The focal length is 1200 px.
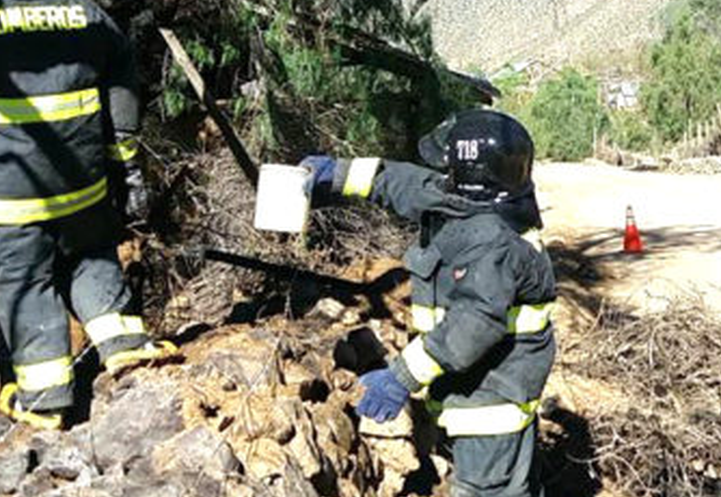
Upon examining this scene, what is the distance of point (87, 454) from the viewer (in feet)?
14.0

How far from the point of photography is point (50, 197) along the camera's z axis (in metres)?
4.68

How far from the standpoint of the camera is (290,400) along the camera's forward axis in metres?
4.67

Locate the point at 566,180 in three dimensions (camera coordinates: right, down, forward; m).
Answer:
(4.43, -1.46, 25.57)

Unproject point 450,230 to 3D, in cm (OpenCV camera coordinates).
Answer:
(33, -7, 441)

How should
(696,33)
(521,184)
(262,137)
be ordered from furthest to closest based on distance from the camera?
(696,33), (262,137), (521,184)

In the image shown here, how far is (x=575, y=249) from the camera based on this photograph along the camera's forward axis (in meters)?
14.4

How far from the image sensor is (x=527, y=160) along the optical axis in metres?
4.48

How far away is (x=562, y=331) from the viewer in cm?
852

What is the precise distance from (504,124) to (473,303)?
0.69 metres

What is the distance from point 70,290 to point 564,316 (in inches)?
193

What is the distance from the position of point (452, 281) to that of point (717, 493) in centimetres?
225

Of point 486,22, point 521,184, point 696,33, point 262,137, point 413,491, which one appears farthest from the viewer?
point 486,22

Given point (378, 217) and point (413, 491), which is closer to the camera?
point (413, 491)

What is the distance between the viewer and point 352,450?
16.3ft

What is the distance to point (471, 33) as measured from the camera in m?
66.8

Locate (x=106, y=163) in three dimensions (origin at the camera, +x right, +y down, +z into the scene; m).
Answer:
(-1.06, -0.36, 5.04)

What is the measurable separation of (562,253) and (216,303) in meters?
7.93

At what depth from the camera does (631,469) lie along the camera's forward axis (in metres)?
5.64

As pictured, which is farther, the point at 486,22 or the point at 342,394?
the point at 486,22

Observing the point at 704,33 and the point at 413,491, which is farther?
the point at 704,33

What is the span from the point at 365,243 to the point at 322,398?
2722 mm

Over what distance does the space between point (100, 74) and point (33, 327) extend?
1055 millimetres
